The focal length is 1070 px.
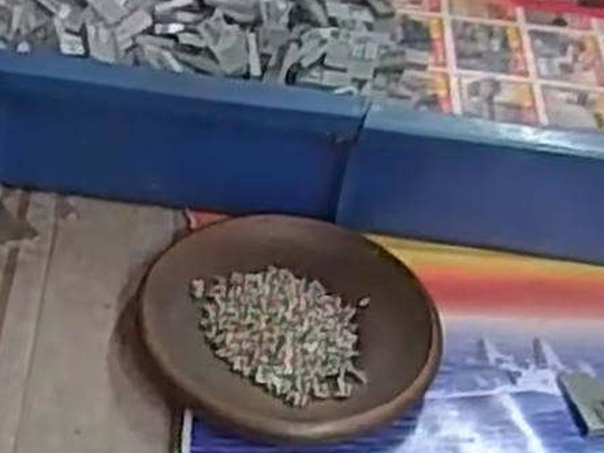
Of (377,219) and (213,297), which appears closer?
(213,297)

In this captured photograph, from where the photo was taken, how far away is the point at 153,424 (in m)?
0.388

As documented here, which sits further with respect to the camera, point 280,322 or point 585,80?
point 585,80

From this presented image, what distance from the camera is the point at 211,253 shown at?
0.435m

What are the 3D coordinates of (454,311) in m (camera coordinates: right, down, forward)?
(0.063, 0.035, 0.447)

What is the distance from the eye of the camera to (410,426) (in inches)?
15.62

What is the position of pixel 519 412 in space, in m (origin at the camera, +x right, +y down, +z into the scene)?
(0.083, 0.071, 0.412)

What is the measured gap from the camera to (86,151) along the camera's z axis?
443mm

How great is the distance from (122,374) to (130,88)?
0.359 feet

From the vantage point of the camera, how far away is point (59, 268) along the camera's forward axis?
1.455 feet

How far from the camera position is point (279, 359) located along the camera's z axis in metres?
0.400

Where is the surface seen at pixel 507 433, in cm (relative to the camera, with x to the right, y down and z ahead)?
(7.7, 7.7, 40.3)

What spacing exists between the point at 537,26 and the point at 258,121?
0.276m

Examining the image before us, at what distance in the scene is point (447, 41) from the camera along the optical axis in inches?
23.92

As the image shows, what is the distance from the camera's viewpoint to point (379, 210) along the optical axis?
458 millimetres

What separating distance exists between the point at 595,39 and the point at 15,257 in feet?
1.204

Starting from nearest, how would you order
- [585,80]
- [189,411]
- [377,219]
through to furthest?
[189,411] < [377,219] < [585,80]

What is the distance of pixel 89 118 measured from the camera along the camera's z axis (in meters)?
0.425

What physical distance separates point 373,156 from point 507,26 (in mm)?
234

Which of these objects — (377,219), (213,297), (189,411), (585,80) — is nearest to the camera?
(189,411)

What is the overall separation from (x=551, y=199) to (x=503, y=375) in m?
0.076

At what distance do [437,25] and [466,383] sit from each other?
10.67 inches
